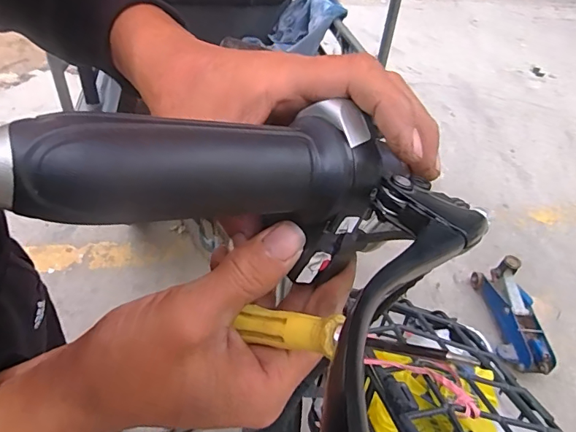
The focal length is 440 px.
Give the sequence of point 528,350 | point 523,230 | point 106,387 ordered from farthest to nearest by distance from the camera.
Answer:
point 523,230, point 528,350, point 106,387

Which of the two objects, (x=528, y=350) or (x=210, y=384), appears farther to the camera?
(x=528, y=350)

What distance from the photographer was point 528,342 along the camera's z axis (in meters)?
1.290

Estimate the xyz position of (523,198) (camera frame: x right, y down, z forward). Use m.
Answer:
(1.028, -0.075, 1.938)

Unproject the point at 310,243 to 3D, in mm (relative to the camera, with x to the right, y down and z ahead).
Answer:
(10, 12, 195)

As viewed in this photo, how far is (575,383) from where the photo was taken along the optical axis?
1329mm

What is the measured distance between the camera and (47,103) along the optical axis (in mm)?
2293

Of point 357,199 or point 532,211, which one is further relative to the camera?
point 532,211

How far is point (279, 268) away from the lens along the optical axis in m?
0.193

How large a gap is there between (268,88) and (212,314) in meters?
0.104

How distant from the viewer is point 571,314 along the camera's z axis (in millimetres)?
1525

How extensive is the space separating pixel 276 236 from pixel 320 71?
0.241 ft

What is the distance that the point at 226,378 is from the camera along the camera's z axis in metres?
0.184

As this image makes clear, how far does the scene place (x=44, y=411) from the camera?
0.180m

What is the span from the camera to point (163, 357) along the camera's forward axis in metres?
0.174

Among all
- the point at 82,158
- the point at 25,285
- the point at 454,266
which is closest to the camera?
the point at 82,158

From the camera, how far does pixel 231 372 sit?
0.611ft

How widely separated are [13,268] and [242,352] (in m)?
0.474

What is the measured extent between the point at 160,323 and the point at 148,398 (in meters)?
0.031

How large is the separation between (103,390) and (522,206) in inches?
80.76

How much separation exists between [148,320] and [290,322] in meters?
0.057

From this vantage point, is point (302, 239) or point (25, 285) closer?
point (302, 239)

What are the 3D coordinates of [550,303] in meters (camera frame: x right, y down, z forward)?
(0.926, 0.311, 1.571)
